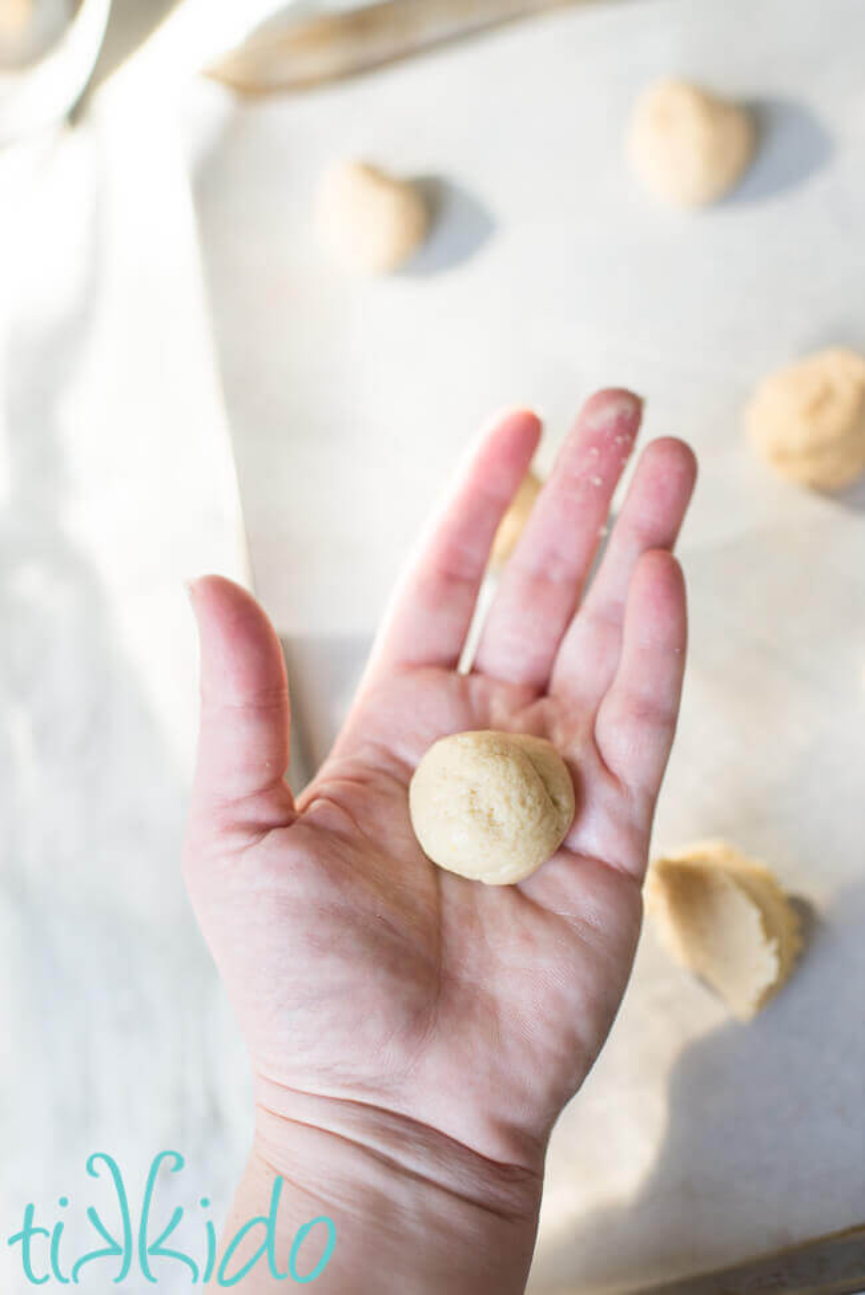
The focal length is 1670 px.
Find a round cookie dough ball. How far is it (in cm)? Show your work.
Pixel: (491, 805)
Edges: (410, 807), (574, 802)
Apparent span = √((574 − 410)² + (807 − 802)²) = 164 px
Physical span ≈ 3.5 cm
Depth = focal length × physical span ÷ apparent span = 1670 × 3.5 ÷ 164 = 35.6 cm
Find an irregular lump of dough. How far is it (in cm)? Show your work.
Pixel: (725, 922)
Edges: (674, 855), (776, 991)
Apparent span = √((776 − 674)² + (991 − 855)²) = 170 px
Physical span ≈ 4.2 cm
Depth = focal length × physical span ÷ apparent span = 1670 × 4.2 ÷ 170 = 41.3 cm
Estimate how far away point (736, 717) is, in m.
0.437
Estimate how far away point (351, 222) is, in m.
0.447
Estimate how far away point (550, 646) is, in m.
0.396
